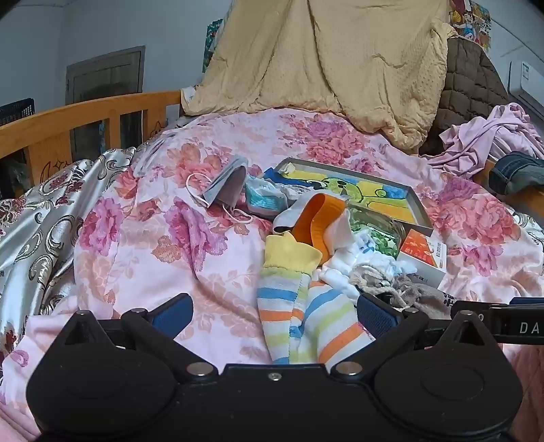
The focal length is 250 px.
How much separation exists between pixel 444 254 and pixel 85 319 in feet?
1.408

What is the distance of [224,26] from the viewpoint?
1.046 metres

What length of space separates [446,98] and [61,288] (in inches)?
49.56

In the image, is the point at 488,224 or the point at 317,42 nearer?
the point at 488,224

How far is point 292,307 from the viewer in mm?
227

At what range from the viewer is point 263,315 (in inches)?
8.90

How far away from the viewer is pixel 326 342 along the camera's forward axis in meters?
0.197

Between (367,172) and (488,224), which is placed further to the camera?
(367,172)

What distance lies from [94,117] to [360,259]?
62.9 centimetres

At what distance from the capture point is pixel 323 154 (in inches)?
31.17

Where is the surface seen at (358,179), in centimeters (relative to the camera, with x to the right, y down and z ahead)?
(22.5, -14.8, 65.3)

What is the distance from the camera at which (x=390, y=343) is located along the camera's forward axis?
72 millimetres

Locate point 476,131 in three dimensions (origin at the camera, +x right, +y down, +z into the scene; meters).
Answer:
(0.682, -0.349, 0.605)

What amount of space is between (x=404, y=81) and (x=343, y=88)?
306 mm

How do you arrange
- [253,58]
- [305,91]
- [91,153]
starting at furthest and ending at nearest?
1. [91,153]
2. [253,58]
3. [305,91]

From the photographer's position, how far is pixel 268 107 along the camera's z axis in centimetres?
95.9

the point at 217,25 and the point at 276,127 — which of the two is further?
the point at 217,25

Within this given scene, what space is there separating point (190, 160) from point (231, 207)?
180mm

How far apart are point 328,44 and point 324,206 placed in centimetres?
114.6

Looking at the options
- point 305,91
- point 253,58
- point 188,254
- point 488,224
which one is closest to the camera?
point 188,254

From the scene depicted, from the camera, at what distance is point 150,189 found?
364 mm

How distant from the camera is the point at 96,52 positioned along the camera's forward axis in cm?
120.3

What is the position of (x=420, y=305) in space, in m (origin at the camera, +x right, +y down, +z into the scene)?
(0.155, 0.076, 0.232)
